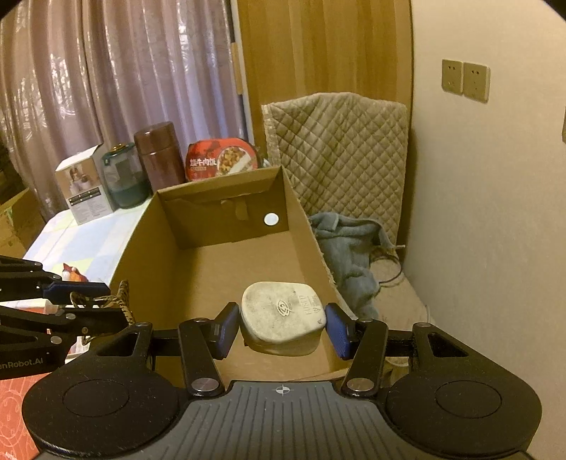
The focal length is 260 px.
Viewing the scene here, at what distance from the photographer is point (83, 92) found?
1.055 m

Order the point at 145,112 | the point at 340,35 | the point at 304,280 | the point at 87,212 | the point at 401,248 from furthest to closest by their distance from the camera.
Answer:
the point at 145,112 > the point at 401,248 > the point at 87,212 > the point at 340,35 > the point at 304,280

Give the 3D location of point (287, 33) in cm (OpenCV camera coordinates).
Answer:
(1.4, -54.8, 52.3)

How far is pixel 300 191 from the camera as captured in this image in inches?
28.33

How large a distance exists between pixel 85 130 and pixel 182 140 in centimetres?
68.1

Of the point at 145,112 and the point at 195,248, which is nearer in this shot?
the point at 195,248

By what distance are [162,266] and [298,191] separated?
445 millimetres

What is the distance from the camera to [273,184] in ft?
1.380

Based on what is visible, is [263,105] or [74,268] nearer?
[74,268]

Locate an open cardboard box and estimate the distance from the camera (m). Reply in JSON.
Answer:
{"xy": [226, 262], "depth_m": 0.440}

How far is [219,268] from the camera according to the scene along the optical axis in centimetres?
42.9

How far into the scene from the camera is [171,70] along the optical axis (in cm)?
114.0

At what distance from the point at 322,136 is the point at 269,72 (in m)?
0.228

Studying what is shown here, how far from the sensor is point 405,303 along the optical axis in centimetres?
71.3

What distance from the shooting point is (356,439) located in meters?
0.040

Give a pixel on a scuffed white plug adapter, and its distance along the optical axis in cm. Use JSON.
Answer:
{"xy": [281, 315], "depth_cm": 13.3}

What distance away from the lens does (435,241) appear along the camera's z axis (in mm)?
741

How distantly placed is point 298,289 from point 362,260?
0.712 metres

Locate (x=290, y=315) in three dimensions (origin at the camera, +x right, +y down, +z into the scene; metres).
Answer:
(0.004, 0.036, 0.134)
